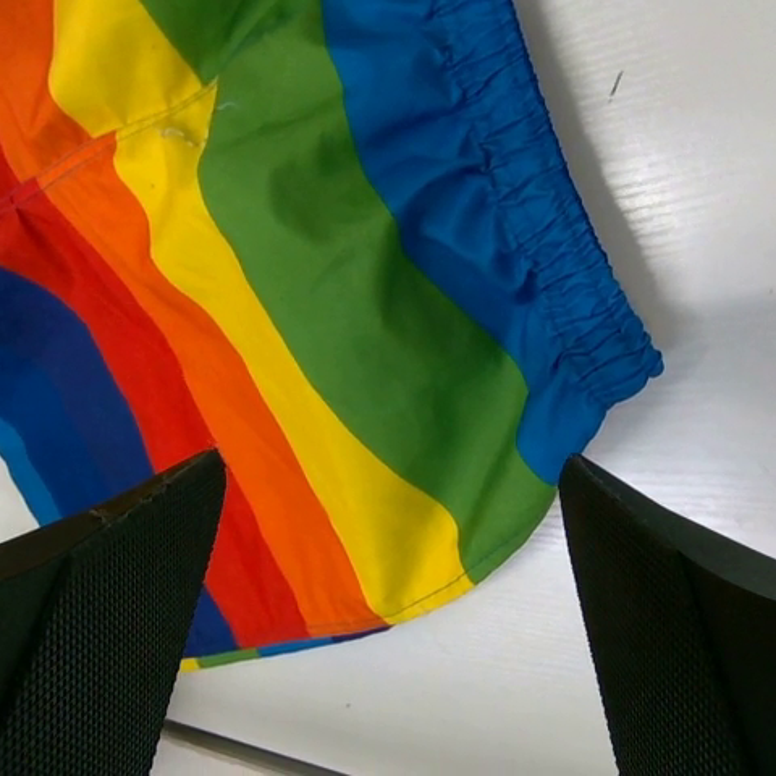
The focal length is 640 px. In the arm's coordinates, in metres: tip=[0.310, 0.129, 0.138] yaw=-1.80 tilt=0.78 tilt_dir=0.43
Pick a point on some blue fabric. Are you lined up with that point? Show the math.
Blue fabric: pixel (459, 154)
Spot straight below the gripper: (538, 373)
Error right in the picture: about -0.028 m
Error up in the picture: about 0.075 m
Picture right, in the arm's axes = (cos(yaw), sin(yaw)) = (cos(-1.80), sin(-1.80)) = (-0.227, -0.974)
Picture up, in the arm's axes = (-sin(yaw), cos(yaw)) = (0.974, -0.227)
Move = error right * picture right + error up * picture up = -0.028 * (-0.227, -0.974) + 0.075 * (0.974, -0.227) = (0.079, 0.010) m
Goal = tip + move = (0.310, 0.129) + (0.079, 0.010) = (0.389, 0.139) m
Length of the move = sqrt(0.079^2 + 0.010^2) = 0.080 m
Lined up (within 0.02 m)? 0.080 >= 0.02, so no
